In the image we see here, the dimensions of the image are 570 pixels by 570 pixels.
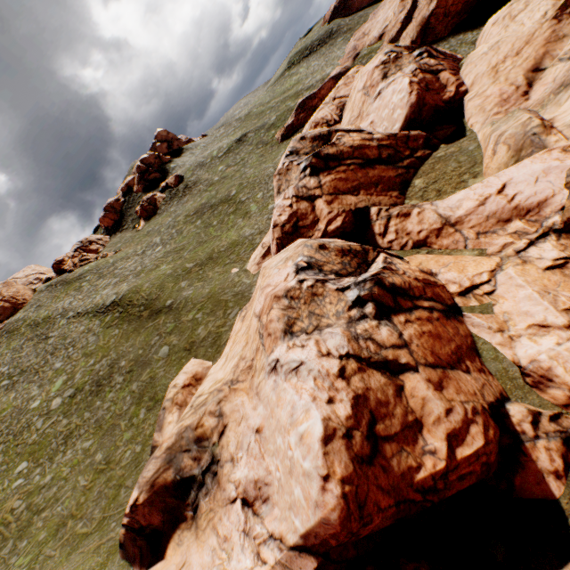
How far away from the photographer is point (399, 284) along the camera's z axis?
46.5 feet

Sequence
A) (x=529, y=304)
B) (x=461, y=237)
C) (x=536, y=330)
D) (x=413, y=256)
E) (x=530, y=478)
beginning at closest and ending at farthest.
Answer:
(x=530, y=478)
(x=536, y=330)
(x=529, y=304)
(x=461, y=237)
(x=413, y=256)

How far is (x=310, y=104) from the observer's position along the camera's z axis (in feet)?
156

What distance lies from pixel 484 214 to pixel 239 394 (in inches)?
703

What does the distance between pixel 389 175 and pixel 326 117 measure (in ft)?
63.1

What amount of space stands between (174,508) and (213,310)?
15.3m

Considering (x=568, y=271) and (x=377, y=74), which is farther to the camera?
(x=377, y=74)

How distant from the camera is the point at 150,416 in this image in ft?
74.7

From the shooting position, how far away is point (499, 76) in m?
23.2

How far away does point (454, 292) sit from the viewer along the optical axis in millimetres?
15812

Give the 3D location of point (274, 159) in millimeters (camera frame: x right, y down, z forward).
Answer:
(-1588, -19401, 44188)

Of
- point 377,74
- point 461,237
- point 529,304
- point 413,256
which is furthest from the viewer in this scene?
point 377,74

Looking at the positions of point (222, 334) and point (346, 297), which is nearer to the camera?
point (346, 297)

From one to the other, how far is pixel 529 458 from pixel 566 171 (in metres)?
13.9

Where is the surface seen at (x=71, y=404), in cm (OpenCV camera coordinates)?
(-2087, 1172, 2789)

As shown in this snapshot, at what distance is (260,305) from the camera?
55.0 ft

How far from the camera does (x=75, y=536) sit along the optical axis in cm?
1770

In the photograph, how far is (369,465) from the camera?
912 cm

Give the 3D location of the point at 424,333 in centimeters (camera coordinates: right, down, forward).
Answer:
(612, 213, 1252)

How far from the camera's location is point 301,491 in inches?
376

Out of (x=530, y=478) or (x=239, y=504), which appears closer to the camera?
(x=530, y=478)

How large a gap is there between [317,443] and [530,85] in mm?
29696

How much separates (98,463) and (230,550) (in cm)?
1587
